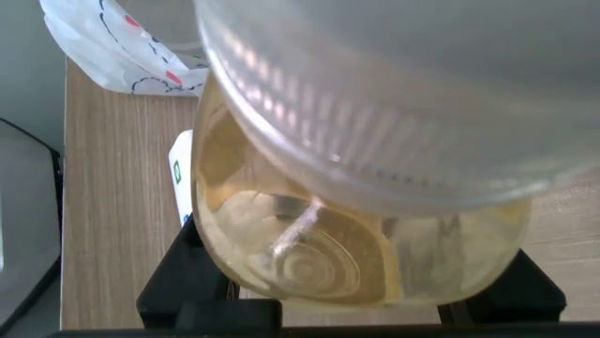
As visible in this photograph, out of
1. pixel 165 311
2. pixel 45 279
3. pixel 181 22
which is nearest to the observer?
pixel 165 311

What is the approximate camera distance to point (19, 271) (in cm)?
60.0

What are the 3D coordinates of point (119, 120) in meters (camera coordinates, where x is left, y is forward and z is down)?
(0.157, 0.267, -0.041)

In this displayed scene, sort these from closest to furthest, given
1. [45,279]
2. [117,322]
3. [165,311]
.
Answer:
[165,311] < [117,322] < [45,279]

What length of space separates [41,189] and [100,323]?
674 millimetres

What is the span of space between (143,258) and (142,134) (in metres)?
0.11

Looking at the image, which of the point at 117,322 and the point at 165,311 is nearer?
the point at 165,311

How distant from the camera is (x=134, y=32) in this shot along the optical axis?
22.3 cm

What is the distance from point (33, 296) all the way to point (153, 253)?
60.4cm

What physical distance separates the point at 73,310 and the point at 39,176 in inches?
27.22

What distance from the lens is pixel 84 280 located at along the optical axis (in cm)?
21.8

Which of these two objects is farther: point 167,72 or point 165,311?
point 167,72

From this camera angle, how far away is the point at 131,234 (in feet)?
0.79

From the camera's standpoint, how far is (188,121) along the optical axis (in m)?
0.30

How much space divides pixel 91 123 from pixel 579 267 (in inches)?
18.31

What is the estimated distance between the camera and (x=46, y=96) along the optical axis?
0.84 meters

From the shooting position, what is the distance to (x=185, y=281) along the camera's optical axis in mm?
72

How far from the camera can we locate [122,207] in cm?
24.4

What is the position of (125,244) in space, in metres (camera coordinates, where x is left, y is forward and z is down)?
(0.135, 0.237, 0.060)

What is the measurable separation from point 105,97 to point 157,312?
0.855 ft

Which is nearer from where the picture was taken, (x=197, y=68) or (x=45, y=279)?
(x=197, y=68)

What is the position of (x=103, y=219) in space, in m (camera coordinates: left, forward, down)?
(0.151, 0.236, 0.040)

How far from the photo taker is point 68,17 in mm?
237
